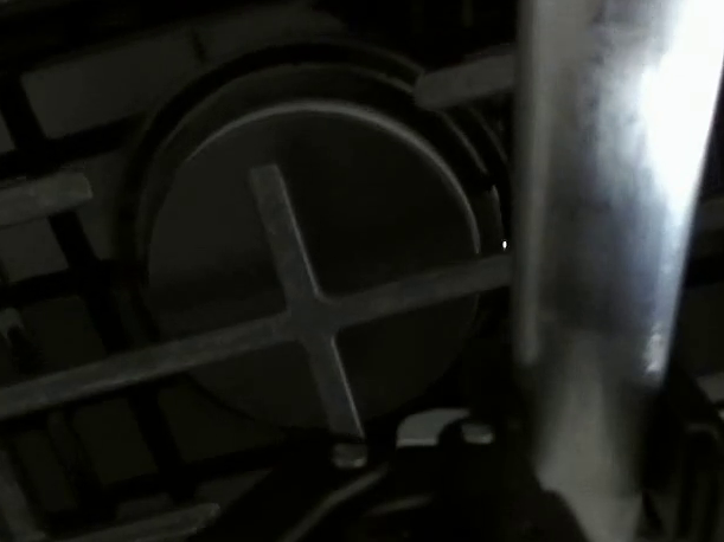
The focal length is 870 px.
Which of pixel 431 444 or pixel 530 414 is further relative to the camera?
pixel 530 414

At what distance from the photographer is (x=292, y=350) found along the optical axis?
0.259 meters

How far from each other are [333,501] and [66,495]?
0.217 meters

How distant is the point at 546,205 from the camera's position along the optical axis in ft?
0.438

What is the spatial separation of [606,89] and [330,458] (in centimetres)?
6.5

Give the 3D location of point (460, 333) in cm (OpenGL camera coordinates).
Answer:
(3.0, -1.9, -25.8)

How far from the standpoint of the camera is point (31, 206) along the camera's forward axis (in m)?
0.226

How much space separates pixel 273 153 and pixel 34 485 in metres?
0.132

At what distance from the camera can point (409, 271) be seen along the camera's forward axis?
272 mm

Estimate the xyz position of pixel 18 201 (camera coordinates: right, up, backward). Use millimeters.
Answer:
(-87, 17, -226)

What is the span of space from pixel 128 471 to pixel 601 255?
0.722 ft

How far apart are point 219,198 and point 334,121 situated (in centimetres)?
4.2

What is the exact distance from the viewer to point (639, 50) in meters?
0.121

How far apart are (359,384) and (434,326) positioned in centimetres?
3.0

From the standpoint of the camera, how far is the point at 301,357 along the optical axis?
260mm

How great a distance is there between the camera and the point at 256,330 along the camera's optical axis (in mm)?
235

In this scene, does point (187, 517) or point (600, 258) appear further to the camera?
point (187, 517)

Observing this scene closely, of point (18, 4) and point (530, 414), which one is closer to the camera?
point (530, 414)

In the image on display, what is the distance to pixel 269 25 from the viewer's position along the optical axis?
0.270 metres

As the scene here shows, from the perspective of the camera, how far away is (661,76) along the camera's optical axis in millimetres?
122

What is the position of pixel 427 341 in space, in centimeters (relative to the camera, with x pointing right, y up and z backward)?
(2.0, -2.1, -25.8)

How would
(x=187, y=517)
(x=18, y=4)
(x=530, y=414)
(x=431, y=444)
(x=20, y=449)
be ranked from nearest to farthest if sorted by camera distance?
1. (x=431, y=444)
2. (x=530, y=414)
3. (x=18, y=4)
4. (x=187, y=517)
5. (x=20, y=449)

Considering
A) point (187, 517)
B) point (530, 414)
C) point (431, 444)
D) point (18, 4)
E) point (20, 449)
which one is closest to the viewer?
point (431, 444)
